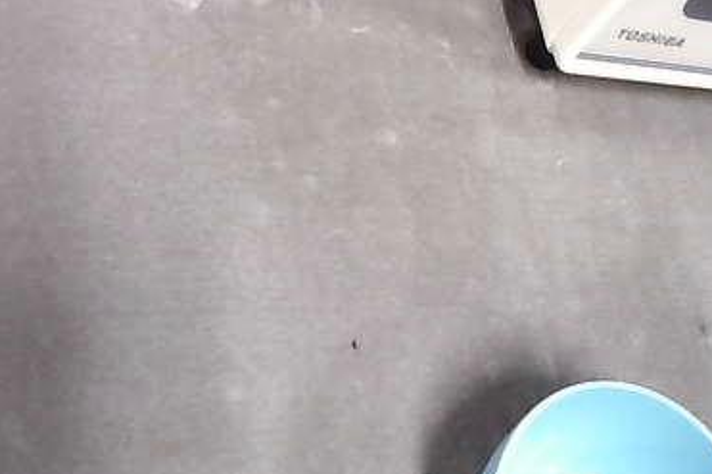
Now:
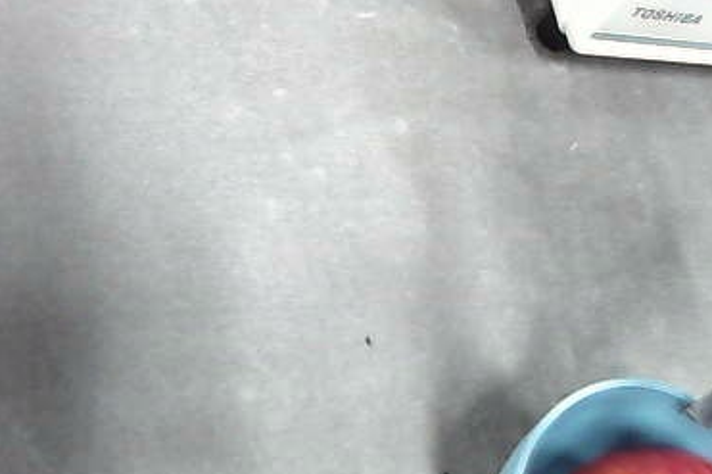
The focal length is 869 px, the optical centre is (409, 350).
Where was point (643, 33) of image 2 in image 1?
[627, 54]
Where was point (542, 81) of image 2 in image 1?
[528, 98]
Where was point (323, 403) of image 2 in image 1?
[308, 404]
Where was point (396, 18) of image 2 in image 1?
[388, 33]
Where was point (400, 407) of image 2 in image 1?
[384, 410]
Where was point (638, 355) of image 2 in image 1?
[619, 366]
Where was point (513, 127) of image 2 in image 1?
[500, 142]
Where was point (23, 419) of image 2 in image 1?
[14, 411]
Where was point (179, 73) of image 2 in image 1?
[176, 80]
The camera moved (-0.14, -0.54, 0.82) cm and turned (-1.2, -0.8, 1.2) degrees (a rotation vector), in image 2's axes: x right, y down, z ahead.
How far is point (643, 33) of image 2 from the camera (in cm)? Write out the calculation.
Match in image 1: (627, 54)
Lens distortion: small
With the camera's turn undone = (627, 54) rotated by (1.2, 0.8, -1.2) degrees = (635, 28)
Shift in x = 635 − 643 = -8 px, too small to triangulate
Estimated depth ≈ 41.3 cm
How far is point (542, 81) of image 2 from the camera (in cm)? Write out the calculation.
Match in image 1: (528, 98)
Lens distortion: small
With the camera's turn undone = (528, 98) rotated by (1.2, 0.8, -1.2) degrees = (536, 75)
Shift in x = 536 − 542 = -6 px, too small to triangulate
Estimated depth ≈ 43.2 cm
